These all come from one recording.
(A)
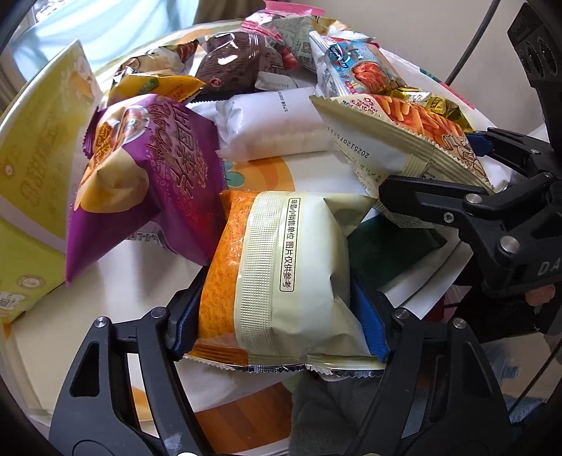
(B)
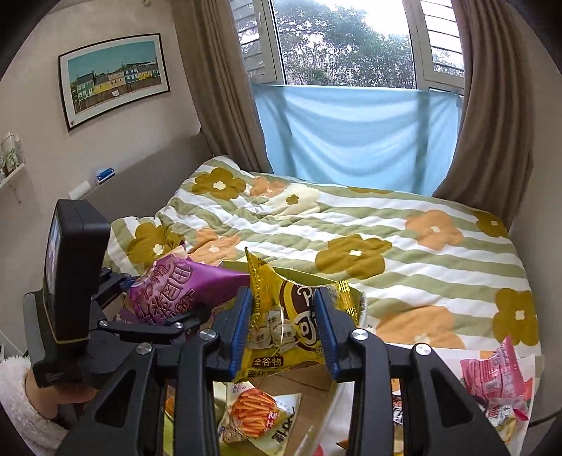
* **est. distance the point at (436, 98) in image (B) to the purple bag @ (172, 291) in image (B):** 145.0 centimeters.
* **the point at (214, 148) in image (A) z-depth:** 15.0 centimeters.
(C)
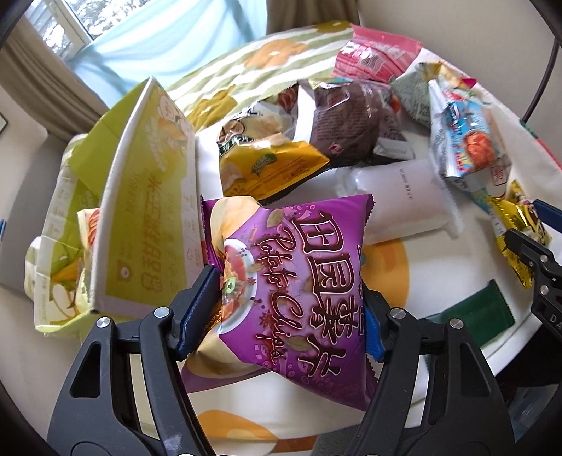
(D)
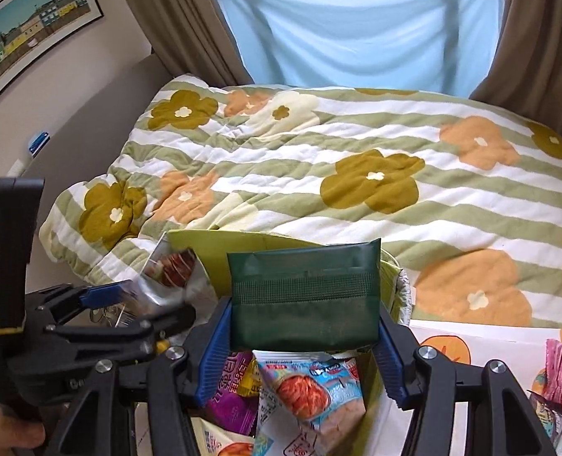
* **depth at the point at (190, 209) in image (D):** 74.4 centimeters.
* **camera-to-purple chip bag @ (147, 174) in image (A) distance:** 8.2 centimeters.
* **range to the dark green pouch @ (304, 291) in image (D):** 10.2 centimeters.
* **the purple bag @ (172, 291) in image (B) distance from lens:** 17.5 centimeters.
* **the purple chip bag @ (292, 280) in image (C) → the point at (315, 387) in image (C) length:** 4.5 centimeters.
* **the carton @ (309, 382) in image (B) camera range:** 28.2 centimeters.
